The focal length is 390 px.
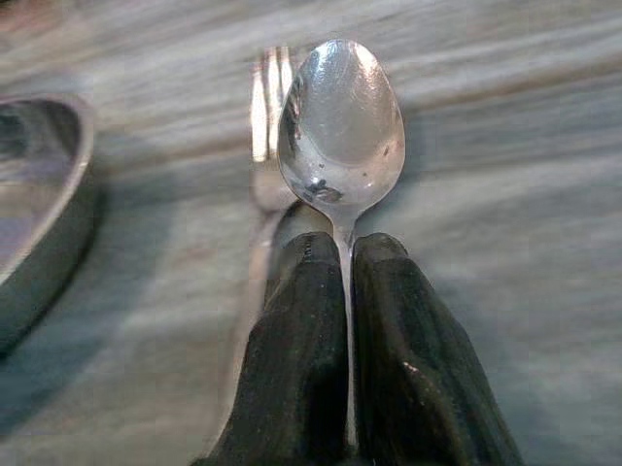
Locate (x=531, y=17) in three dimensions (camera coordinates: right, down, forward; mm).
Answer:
(85, -80, 151)

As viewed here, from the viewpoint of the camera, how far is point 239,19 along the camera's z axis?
224mm

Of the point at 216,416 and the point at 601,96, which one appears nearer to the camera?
the point at 216,416

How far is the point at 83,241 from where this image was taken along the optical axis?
12.8 centimetres

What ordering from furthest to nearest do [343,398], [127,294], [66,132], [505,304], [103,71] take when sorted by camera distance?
1. [103,71]
2. [66,132]
3. [127,294]
4. [505,304]
5. [343,398]

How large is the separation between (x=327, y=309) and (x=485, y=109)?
0.309 ft

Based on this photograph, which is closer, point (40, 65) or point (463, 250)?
point (463, 250)

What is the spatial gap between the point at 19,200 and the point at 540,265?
171 mm

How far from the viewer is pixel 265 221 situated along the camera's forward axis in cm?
11.7

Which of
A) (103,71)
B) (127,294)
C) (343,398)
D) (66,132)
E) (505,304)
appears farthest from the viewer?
(103,71)

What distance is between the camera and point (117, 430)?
0.091m

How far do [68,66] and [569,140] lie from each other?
0.272m

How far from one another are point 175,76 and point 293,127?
10.1cm

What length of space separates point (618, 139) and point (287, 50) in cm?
13.5

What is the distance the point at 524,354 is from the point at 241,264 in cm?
7.2

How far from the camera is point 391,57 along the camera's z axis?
0.511 feet

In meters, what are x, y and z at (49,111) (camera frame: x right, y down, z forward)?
(-0.097, -0.043, 0.147)

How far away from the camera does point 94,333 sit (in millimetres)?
109

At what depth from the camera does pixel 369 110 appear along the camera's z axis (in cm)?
12.9

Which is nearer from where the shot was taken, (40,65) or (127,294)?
(127,294)

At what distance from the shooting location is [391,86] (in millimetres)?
141

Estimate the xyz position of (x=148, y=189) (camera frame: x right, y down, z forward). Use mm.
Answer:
(-59, -14, 143)

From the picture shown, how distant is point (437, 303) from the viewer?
0.243 ft
